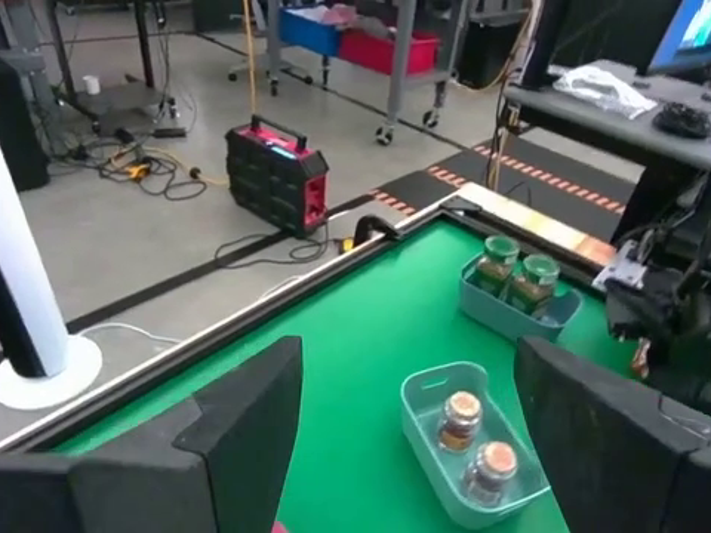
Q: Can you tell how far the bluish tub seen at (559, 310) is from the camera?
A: About 0.65 m.
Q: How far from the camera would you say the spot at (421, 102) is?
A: About 3.98 m.
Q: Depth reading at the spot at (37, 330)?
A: About 1.38 m.
